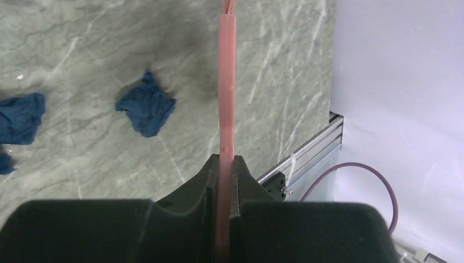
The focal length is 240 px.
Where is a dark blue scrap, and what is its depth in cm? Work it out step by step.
Pixel: (147, 104)
Opposite edges: (130, 89), (165, 122)
Size in the image = sqrt((165 - 130)**2 + (122 - 89)**2) = 48 px
Actual size ~ 4.5 cm
Depth = focal length * actual size / size in the image = 240 * 4.5 / 48 = 22.5 cm
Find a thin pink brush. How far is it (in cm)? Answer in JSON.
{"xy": [227, 26], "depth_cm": 15.3}
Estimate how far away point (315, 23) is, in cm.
34.1
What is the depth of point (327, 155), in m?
0.51
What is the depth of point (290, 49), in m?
0.33
